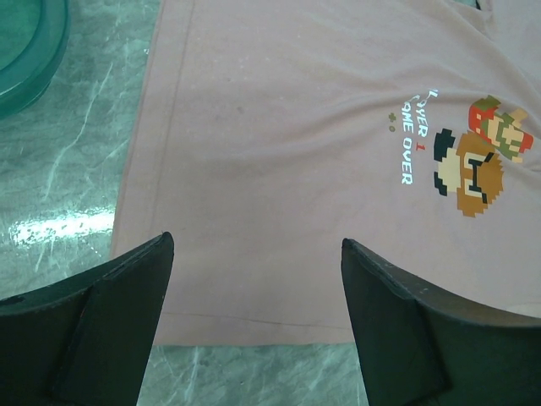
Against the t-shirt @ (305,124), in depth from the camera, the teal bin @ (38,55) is closer.
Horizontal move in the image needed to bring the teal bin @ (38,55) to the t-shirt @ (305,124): right.
